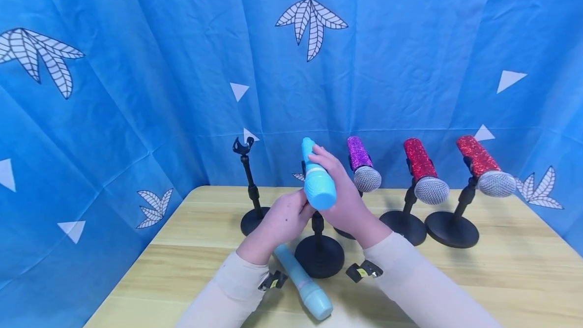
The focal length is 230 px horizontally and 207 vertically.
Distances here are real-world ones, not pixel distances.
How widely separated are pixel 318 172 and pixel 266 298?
0.322 metres

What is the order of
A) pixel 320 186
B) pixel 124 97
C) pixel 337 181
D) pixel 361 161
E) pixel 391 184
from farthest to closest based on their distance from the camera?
pixel 391 184 > pixel 124 97 > pixel 361 161 > pixel 337 181 > pixel 320 186

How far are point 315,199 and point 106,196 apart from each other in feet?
1.667

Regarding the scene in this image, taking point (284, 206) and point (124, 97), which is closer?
point (284, 206)

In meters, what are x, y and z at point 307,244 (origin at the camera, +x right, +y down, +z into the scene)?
(0.038, 0.216, 0.561)

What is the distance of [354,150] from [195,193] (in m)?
0.572

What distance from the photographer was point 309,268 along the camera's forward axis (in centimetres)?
49.7

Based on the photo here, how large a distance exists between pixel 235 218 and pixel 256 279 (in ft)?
1.124

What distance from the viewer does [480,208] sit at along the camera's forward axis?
2.025ft

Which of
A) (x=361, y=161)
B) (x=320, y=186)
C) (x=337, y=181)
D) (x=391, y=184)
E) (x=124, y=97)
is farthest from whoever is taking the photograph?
(x=391, y=184)

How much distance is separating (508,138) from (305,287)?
0.632m

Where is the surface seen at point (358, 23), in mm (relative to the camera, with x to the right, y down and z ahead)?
(140, -323, 483)

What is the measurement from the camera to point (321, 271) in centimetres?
49.2

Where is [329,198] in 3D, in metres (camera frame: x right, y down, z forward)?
(0.051, 0.051, 0.308)

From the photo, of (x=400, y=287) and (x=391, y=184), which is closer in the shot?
(x=400, y=287)

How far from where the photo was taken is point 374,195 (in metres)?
0.715

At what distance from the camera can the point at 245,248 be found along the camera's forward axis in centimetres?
37.5

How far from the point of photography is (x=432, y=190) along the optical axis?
1.242ft

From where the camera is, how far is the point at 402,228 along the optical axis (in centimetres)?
58.2

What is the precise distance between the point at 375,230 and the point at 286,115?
39.8cm

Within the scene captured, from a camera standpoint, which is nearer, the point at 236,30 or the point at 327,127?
the point at 236,30

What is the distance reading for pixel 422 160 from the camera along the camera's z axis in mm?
445

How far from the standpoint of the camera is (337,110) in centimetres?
59.7
